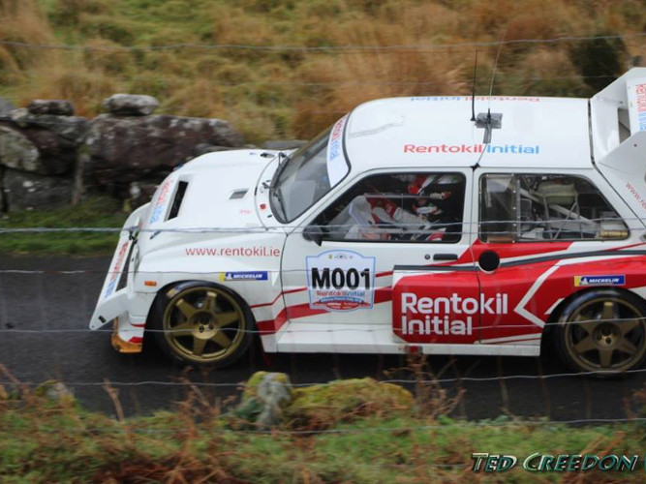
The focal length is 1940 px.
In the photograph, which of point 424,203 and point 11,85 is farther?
point 11,85

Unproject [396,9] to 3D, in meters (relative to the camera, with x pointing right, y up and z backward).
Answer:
(0.99, 3.14, -26.19)

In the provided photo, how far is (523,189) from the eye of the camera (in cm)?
1324

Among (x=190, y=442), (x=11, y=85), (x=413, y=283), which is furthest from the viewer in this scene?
(x=11, y=85)

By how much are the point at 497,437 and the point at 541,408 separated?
1885mm

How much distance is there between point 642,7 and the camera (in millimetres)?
25747

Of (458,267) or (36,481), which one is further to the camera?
(458,267)

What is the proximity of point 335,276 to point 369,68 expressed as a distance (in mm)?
9157

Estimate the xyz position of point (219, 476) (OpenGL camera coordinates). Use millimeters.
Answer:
(-553, -1252, -10360)

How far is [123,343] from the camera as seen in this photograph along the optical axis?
13735 millimetres

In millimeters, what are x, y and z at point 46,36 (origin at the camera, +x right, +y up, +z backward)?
(-3510, 2617, -24706)

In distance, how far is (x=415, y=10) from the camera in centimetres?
2578

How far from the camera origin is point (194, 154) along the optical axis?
19.2 meters

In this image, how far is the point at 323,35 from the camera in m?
25.5

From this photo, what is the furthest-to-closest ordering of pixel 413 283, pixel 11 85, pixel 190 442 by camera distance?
pixel 11 85
pixel 413 283
pixel 190 442

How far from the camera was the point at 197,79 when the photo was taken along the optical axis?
920 inches

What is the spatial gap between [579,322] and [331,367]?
199 centimetres

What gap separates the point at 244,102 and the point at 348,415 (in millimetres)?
11239

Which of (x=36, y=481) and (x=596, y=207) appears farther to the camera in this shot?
(x=596, y=207)

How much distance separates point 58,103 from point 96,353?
5792 millimetres

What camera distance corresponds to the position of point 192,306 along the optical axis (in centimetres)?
1355

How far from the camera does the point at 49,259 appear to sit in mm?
17767

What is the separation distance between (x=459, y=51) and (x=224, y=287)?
1060 centimetres
